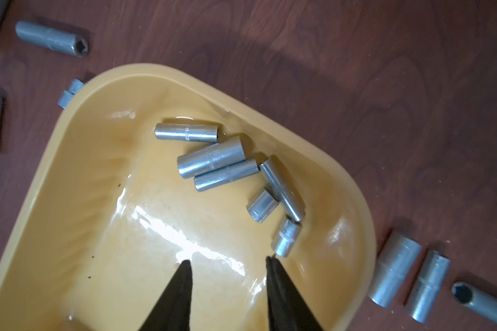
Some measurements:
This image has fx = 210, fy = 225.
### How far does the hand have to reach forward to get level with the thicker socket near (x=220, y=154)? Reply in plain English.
Roughly 68 millimetres ahead of the tips.

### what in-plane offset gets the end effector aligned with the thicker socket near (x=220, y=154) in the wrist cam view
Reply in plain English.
11 millimetres to the left and 21 millimetres up, roughly.

